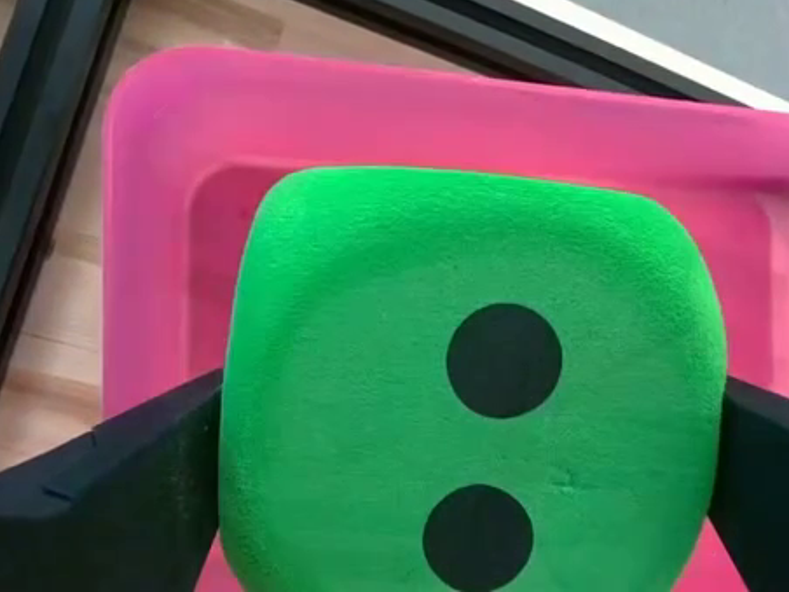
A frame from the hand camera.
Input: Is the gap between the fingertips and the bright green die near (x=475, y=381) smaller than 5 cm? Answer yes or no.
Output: Yes
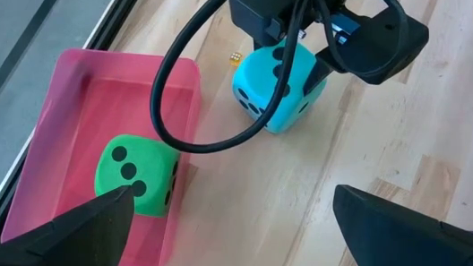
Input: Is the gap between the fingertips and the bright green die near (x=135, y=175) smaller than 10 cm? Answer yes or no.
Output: No
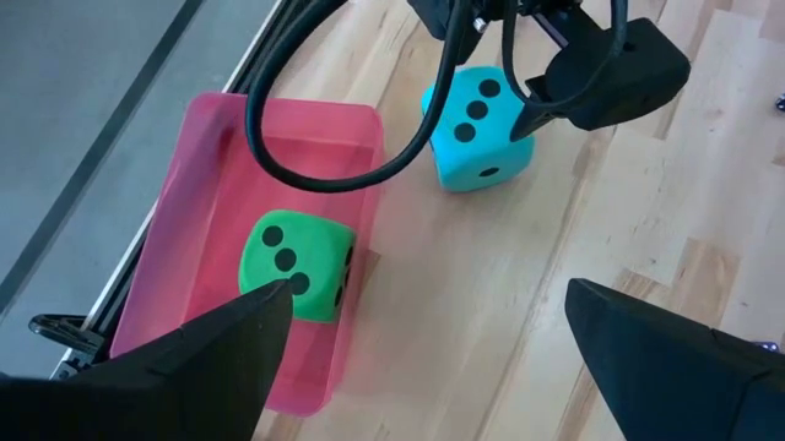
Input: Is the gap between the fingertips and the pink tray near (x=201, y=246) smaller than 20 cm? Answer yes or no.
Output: No
